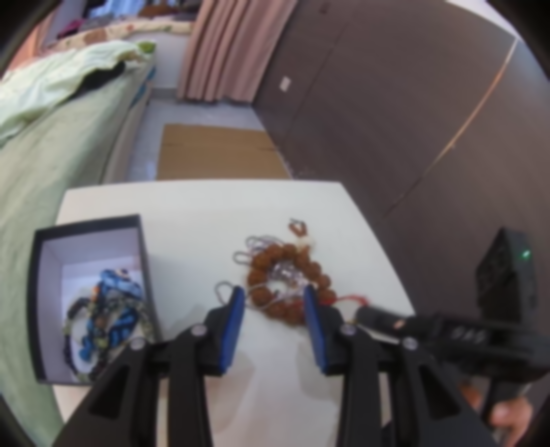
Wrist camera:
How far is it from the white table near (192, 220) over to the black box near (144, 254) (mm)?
Roughly 93 mm.

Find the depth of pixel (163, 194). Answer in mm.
Around 228 mm.

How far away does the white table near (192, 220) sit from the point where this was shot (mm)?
Close to 224 mm.

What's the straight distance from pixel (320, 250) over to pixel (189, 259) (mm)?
It comes to 161 mm.

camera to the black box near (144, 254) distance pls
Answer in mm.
About 137 mm.

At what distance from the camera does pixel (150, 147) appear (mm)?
Pixel (150, 147) sits about 900 mm away.

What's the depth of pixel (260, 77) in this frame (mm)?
It's 1288 mm away.

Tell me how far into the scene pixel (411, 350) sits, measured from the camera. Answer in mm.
About 63 mm.

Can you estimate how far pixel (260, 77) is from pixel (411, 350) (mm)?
The distance is about 1762 mm.

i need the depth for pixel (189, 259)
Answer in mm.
It's roughly 198 mm from the lens.

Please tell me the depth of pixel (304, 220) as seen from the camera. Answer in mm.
Pixel (304, 220) sits about 290 mm away.

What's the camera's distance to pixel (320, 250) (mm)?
It's 269 mm away.

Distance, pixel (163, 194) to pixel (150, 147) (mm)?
Just about 945 mm.

